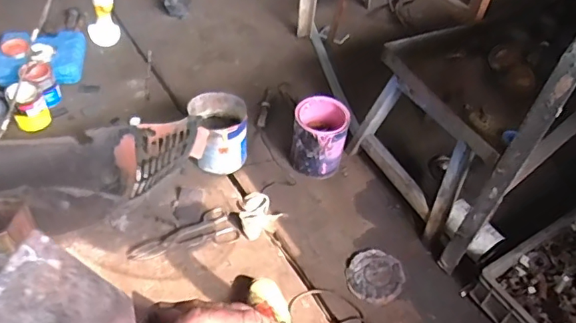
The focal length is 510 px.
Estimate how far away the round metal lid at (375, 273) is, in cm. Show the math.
Endpoints: (345, 276), (405, 277)
Physical size ≈ 16.2 cm
Apparent size = √((405 − 345)² + (277 − 276)²) = 60 px
Distance = focal length × physical size ÷ apparent size = 510 × 16.2 ÷ 60 = 137.7 cm
